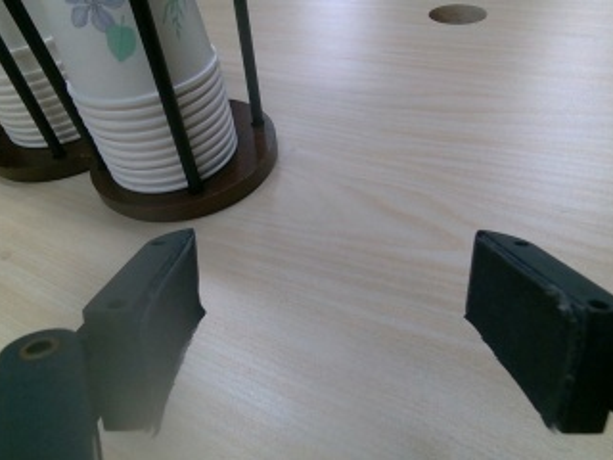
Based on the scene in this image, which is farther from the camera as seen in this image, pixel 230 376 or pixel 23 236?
pixel 23 236

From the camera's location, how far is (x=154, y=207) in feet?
0.664

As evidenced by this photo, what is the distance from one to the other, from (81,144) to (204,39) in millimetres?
114

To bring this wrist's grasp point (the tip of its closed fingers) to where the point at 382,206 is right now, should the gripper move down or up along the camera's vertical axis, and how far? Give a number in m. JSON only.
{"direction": "up", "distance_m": 0.020}

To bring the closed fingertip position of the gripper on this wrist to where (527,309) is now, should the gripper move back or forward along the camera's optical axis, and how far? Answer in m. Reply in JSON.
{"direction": "back", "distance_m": 0.033}

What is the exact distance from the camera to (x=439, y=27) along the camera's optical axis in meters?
0.352

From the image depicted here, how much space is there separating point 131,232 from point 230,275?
2.47 inches

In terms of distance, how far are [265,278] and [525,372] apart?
0.380ft

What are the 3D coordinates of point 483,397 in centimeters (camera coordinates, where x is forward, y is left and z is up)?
(13.9, -5.9, -5.6)

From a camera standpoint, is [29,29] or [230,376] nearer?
[230,376]

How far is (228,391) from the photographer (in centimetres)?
14.7

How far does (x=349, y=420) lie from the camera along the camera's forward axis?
0.137 meters

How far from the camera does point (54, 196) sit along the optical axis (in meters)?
0.233

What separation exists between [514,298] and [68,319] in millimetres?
170

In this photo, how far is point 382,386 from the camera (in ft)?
0.473

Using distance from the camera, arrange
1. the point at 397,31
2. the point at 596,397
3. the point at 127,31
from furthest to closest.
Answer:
1. the point at 397,31
2. the point at 127,31
3. the point at 596,397

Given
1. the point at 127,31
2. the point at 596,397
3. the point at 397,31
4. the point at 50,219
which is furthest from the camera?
the point at 397,31

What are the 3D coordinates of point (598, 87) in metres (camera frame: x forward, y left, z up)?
(0.267, -0.185, 0.090)

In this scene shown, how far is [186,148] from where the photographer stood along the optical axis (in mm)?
189

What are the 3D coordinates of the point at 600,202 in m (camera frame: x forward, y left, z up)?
(0.195, -0.136, 0.013)

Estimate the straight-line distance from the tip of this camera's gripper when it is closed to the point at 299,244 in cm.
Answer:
8.0

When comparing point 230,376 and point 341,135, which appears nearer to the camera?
point 230,376

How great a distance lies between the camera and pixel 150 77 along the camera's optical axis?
0.560 ft

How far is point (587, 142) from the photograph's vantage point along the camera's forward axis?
8.95 inches

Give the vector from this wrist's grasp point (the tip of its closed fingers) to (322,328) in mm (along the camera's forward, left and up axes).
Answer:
(49, 0, -30)

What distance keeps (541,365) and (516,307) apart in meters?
0.011

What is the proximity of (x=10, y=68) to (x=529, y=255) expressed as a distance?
0.801 ft
